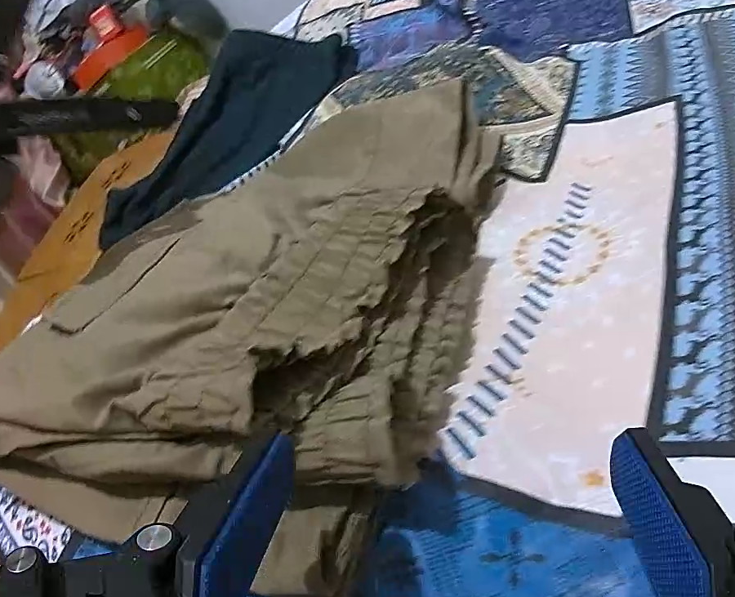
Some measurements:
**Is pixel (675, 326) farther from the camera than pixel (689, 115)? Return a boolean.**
false

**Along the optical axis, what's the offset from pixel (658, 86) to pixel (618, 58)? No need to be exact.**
53 millimetres

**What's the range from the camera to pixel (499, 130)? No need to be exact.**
356 millimetres

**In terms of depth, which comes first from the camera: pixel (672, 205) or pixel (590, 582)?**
pixel (590, 582)

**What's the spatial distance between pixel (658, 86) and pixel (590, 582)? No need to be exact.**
353 millimetres

